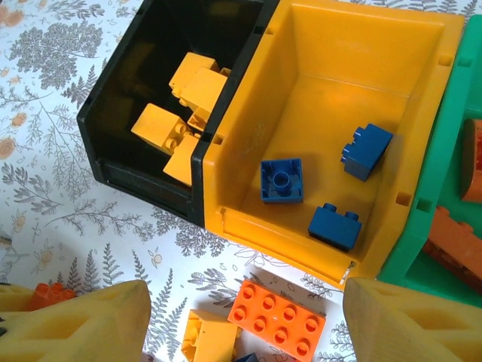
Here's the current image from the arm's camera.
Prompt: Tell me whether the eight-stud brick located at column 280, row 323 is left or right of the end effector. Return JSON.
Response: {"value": "right"}

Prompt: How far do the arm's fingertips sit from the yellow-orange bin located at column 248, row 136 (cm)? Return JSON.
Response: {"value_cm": 14.1}

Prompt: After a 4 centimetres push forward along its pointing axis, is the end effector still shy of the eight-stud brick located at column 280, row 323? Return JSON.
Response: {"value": true}

